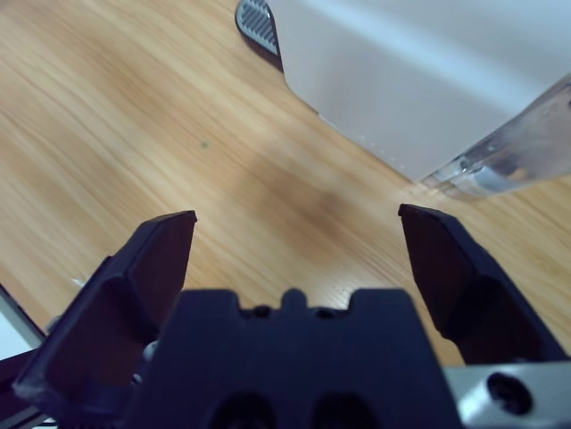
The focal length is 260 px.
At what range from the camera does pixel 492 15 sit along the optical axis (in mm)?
106

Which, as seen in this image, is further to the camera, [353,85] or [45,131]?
[45,131]

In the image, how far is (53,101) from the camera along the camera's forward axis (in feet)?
1.03

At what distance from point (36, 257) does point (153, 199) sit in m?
0.15

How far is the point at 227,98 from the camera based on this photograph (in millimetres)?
297

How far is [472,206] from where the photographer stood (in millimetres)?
266

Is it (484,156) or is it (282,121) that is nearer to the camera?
(484,156)

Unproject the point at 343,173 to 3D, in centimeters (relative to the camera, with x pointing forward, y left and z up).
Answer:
(27.9, -5.4, 5.6)

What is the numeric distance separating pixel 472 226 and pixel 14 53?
23.63 inches

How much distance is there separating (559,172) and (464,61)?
10.0 centimetres

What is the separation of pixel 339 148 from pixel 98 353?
263 mm

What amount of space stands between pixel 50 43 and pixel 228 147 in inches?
11.24

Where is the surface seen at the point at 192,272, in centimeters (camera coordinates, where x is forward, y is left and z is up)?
(28.1, 10.7, -4.8)

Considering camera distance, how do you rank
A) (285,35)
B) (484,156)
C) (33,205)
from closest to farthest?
(484,156)
(285,35)
(33,205)

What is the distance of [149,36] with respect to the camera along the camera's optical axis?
31.3 centimetres

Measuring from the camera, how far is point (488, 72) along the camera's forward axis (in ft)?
0.42

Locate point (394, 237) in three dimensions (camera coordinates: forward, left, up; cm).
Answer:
(26.8, -10.3, -1.0)

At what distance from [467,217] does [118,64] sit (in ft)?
1.41

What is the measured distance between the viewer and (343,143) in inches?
11.10

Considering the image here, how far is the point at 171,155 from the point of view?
0.29 m

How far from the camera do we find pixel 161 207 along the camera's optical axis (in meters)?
0.29

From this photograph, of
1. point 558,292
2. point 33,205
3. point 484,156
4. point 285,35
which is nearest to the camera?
point 484,156
